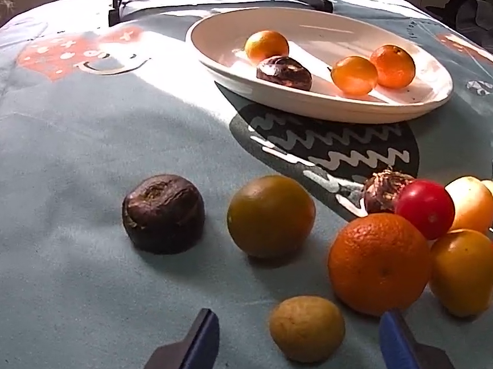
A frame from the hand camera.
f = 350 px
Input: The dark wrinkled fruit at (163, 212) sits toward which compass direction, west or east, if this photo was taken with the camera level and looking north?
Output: West
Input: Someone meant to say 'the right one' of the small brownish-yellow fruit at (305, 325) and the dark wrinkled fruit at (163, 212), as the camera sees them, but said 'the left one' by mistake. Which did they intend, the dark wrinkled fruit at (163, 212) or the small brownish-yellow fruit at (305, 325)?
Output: The small brownish-yellow fruit
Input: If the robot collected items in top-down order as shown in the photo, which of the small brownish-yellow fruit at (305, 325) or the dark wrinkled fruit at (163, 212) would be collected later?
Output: The small brownish-yellow fruit
